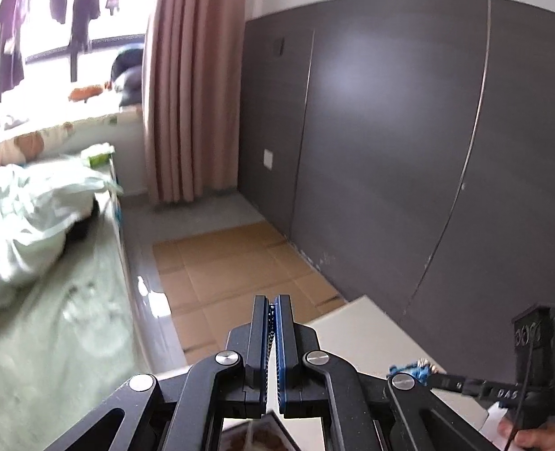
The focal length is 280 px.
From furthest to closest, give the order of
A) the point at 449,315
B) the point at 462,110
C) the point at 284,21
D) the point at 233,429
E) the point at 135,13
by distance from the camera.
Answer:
the point at 135,13 → the point at 284,21 → the point at 449,315 → the point at 462,110 → the point at 233,429

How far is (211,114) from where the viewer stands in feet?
4.952

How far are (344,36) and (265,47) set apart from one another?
1.990 feet

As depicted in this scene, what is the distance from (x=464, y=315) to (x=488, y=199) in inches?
13.53

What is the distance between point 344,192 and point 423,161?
1.195ft

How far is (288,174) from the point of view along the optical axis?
1.334m

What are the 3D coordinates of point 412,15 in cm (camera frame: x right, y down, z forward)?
(40.3, -62.2, 56.7)

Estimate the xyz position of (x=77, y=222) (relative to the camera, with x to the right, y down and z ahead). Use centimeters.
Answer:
(-52.2, -1.1, 58.5)

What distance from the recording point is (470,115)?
21.12 inches

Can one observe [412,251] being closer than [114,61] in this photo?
Yes

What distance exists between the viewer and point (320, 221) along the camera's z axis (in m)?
1.192

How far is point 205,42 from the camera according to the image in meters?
1.246

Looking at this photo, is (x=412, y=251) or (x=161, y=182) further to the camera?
(x=161, y=182)

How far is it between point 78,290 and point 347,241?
0.919 metres

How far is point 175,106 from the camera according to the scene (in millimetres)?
1342

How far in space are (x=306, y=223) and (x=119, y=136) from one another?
1170 millimetres

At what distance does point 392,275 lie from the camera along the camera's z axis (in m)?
0.884

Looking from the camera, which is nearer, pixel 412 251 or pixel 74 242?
pixel 74 242

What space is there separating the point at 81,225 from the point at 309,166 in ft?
2.996

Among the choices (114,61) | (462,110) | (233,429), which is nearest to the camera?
(233,429)

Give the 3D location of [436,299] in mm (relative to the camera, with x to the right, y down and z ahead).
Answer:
(493, 224, 730)

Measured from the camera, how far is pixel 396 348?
422 mm

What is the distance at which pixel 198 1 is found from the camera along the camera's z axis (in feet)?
3.521
